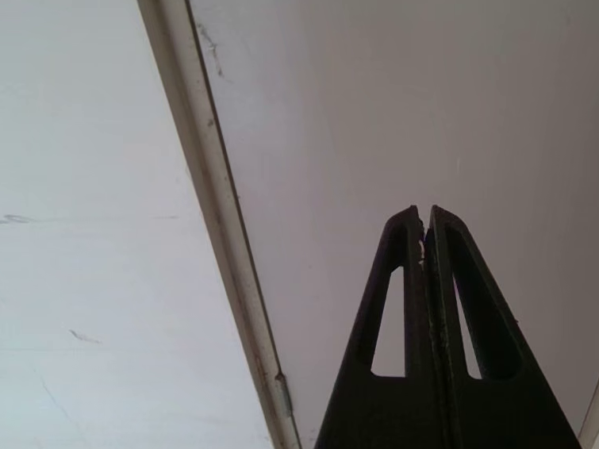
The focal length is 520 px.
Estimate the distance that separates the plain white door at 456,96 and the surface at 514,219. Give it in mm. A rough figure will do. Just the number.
176

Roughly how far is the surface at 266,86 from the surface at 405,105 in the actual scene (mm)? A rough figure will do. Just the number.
146

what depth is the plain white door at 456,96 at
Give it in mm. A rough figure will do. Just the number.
518

